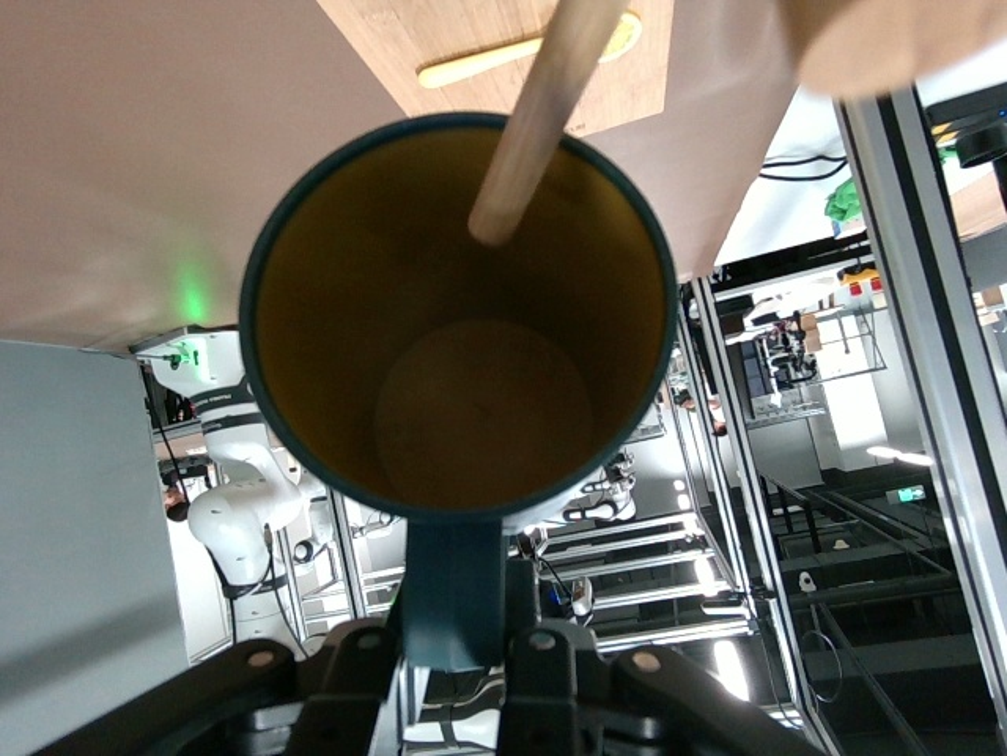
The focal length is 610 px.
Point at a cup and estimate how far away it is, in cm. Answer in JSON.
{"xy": [452, 378], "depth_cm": 19.7}
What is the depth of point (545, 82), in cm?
10.1
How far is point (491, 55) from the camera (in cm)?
48.1
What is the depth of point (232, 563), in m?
1.078
